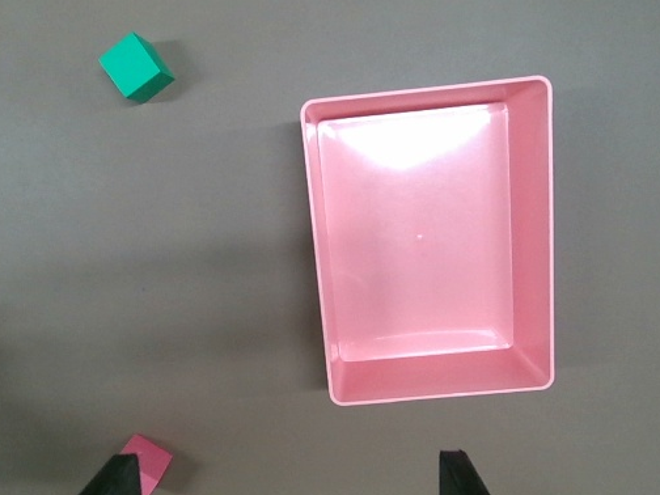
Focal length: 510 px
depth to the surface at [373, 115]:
59.0 cm
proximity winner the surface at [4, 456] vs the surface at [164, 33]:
the surface at [164, 33]
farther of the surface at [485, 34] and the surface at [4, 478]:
the surface at [4, 478]
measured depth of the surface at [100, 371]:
65.5 cm
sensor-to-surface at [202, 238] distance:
62.2 cm
